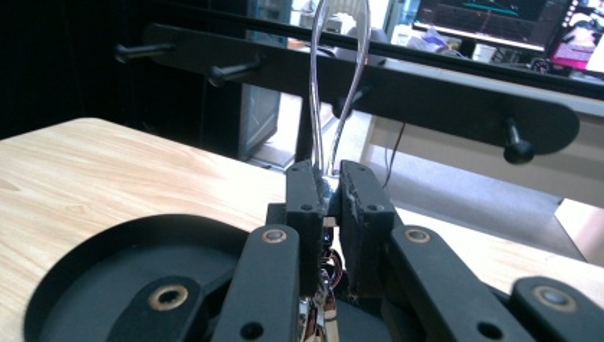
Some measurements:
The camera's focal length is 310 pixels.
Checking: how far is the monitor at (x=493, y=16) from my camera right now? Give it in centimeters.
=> 169.8 cm
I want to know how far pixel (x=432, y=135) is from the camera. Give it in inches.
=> 53.5 in
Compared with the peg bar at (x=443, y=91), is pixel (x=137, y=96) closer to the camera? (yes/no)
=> no
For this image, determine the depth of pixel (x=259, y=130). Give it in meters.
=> 1.854 m
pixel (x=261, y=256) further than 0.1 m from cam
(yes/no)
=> no
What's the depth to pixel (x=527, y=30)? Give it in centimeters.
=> 167.6 cm
